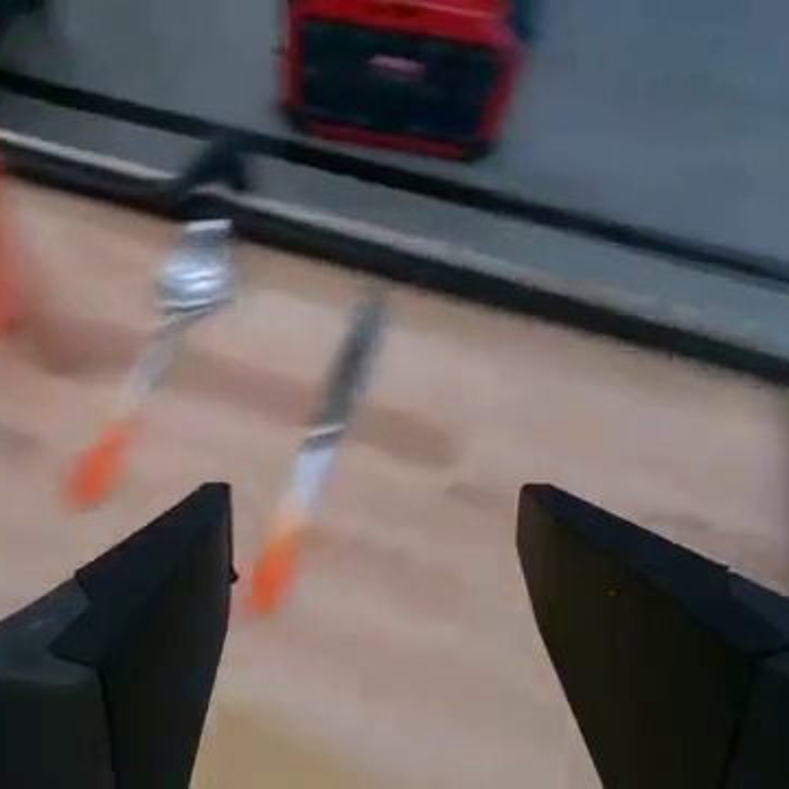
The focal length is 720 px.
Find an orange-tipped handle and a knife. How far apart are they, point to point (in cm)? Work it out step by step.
Orange-tipped handle: pixel (95, 474), depth ≈ 41.1 cm
Knife: pixel (275, 568), depth ≈ 38.8 cm
Gap in the image plane ≈ 11.5 cm
Depth gap = 41.1 − 38.8 = 2.3 cm
Total distance = √(gap in the image plane² + depth gap²) = √(11.5² + 2.3²) = 11.7 cm
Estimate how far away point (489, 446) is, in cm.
43.6
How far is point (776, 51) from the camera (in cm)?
210.3
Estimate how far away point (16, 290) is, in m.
0.452
